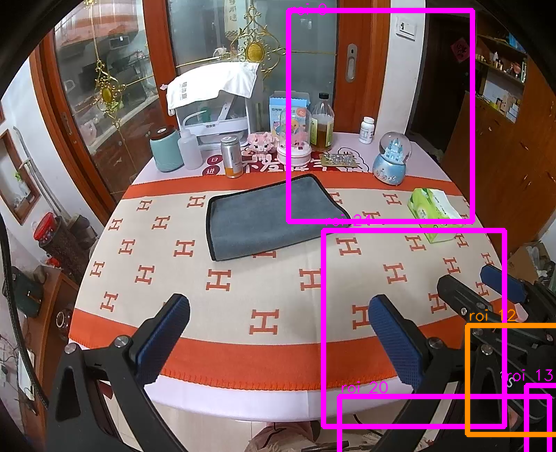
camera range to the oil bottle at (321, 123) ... 59.2 centimeters
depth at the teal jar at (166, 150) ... 57.4 centimeters
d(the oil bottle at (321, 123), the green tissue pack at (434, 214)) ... 42.1 centimeters
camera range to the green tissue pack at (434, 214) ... 40.2 centimeters
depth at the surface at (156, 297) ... 36.4 centimeters
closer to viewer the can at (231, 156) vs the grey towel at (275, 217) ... the grey towel
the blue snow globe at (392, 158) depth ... 51.5 centimeters
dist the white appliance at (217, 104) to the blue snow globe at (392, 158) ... 55.8 centimeters
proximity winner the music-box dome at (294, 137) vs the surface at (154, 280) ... the surface at (154, 280)
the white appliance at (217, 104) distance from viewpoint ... 57.7 centimeters
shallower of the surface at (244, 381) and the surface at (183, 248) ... the surface at (244, 381)
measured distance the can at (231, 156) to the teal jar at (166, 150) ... 23.8 centimeters
